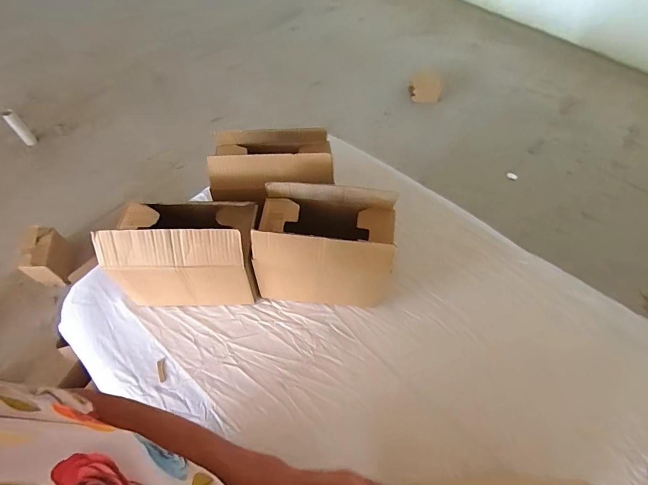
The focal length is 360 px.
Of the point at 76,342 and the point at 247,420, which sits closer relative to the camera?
the point at 247,420

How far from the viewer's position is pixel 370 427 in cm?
59.5

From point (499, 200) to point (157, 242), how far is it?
71.61 inches

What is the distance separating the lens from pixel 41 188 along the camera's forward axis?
1.812m

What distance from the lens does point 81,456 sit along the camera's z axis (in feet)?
0.719

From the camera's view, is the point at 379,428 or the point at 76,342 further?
the point at 76,342

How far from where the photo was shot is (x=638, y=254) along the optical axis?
5.932ft

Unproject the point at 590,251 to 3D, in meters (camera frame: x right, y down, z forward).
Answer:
(1.339, 0.047, 1.795)

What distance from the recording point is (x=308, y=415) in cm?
60.4

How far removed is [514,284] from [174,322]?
694 millimetres

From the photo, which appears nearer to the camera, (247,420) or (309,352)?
(247,420)

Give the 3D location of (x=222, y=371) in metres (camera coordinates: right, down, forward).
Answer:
(-0.182, 0.231, 0.641)

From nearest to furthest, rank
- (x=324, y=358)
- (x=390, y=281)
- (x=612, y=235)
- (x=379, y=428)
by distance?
(x=379, y=428) → (x=324, y=358) → (x=390, y=281) → (x=612, y=235)

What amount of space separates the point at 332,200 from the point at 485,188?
1.563m

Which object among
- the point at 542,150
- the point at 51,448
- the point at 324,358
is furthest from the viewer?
the point at 542,150

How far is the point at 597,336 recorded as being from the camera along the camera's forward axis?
2.281ft

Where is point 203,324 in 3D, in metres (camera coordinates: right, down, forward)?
(-0.232, 0.158, 0.689)

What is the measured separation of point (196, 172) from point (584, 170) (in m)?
2.140

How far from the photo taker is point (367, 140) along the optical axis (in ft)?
7.059

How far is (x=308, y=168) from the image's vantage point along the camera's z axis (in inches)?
25.07

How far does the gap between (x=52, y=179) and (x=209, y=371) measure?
5.802 ft

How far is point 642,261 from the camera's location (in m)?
1.789

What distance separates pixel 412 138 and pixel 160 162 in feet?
4.599
